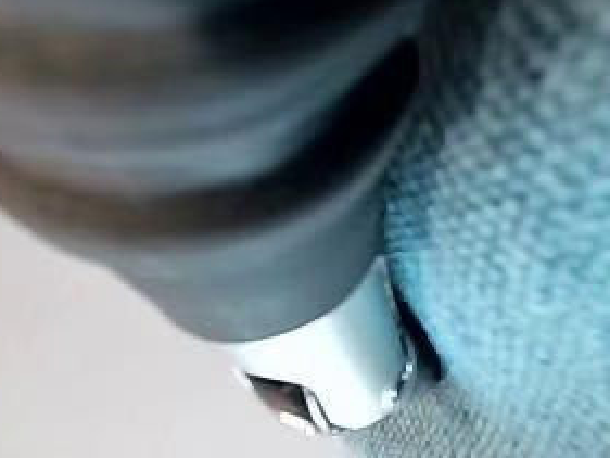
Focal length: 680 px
The range from the camera to the spot at (305, 220) is 7 cm.
The range from the camera to the spot at (456, 398) is 9 cm.
The range from the camera to the spot at (79, 153) is 6 cm.
The range from the camera to the spot at (337, 300) is 8 cm.
